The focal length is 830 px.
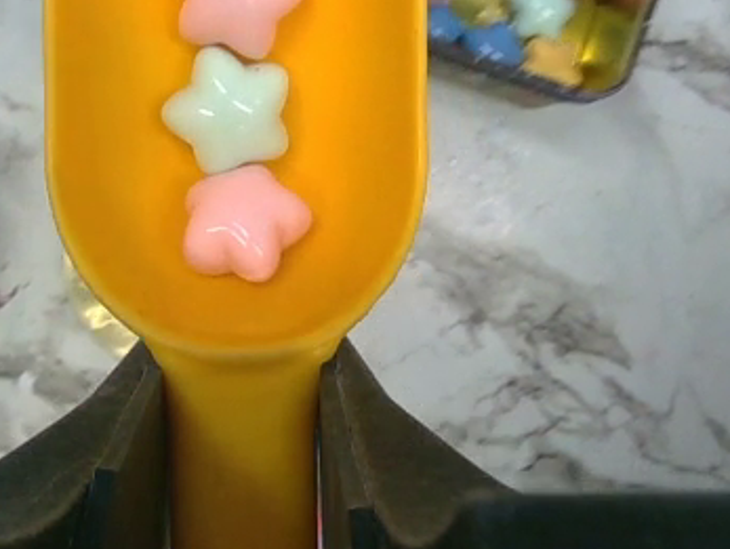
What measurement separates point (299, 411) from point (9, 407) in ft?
0.718

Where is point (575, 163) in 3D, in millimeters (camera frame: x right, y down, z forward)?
(80, -43, 325)

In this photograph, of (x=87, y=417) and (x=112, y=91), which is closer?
(x=87, y=417)

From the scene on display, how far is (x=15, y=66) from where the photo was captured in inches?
11.18

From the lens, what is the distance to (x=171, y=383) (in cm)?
11.6

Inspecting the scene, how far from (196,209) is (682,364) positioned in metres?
0.264

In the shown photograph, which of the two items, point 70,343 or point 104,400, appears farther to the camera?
point 70,343

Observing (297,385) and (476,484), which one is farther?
(297,385)

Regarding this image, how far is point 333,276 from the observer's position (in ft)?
0.429

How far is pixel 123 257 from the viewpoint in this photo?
0.411ft

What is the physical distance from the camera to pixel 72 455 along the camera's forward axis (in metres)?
0.087

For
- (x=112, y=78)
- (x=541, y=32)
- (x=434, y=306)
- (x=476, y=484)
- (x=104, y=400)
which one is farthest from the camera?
(x=434, y=306)

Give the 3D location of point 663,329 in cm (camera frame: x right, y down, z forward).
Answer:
(11.8, 2.2, 34.1)

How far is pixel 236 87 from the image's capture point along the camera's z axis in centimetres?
13.9

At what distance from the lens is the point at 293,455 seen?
0.124 m

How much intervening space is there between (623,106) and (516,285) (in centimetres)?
8.0

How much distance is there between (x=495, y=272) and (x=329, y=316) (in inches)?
8.23

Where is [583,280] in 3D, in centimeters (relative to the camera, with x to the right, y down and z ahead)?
(8.5, 0.2, 33.3)

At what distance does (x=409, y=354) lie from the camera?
0.325 metres

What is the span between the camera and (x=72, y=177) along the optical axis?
0.404 ft

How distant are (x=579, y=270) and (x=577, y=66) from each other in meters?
0.080

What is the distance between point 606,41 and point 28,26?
0.671 ft

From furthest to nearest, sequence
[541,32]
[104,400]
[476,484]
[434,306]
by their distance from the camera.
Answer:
[434,306]
[541,32]
[104,400]
[476,484]
